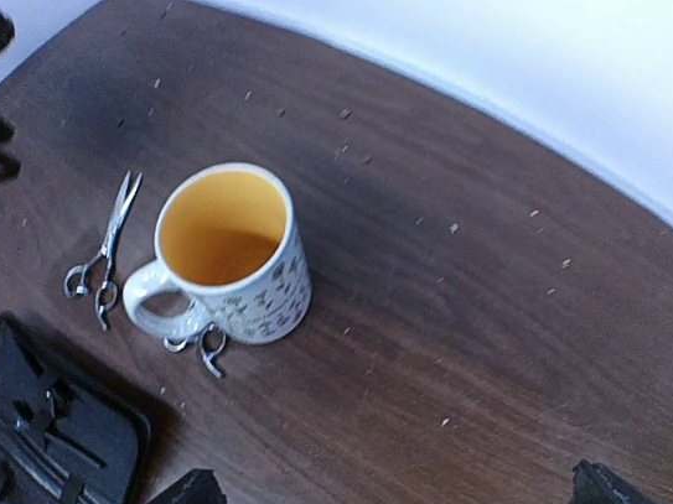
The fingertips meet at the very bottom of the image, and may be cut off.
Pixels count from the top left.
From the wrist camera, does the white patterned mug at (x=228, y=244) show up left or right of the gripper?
Left
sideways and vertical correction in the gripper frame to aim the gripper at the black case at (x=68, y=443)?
27.0 cm to the left, 14.6 cm down
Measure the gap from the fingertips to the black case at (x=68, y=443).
32.8 cm
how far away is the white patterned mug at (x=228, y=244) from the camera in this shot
31.2 cm
